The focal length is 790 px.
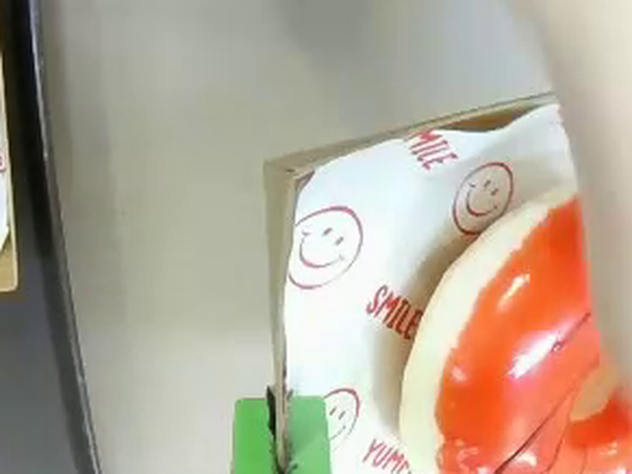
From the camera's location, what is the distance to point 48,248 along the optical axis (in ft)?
1.05

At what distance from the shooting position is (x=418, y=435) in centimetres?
15.6

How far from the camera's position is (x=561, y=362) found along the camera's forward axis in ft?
0.50

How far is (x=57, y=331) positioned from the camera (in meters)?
0.34

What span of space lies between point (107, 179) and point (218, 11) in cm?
8.3

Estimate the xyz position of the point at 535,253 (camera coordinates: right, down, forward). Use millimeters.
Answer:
(42, 3, 147)

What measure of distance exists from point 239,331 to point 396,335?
205 millimetres

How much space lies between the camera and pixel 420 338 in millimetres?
149

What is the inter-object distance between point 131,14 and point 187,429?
191 millimetres

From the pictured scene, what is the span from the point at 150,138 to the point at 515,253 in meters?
0.20

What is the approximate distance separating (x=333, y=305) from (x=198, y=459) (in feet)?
0.83

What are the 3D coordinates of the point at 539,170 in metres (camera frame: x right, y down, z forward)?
(0.045, -0.013, 0.152)

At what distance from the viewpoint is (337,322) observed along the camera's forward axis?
0.14m

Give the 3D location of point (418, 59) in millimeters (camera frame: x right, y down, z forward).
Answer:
(42, -73, 316)

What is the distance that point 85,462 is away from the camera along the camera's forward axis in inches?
14.18

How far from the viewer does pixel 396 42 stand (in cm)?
31.3

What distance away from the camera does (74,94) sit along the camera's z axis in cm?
30.7

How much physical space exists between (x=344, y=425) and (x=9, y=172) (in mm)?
196
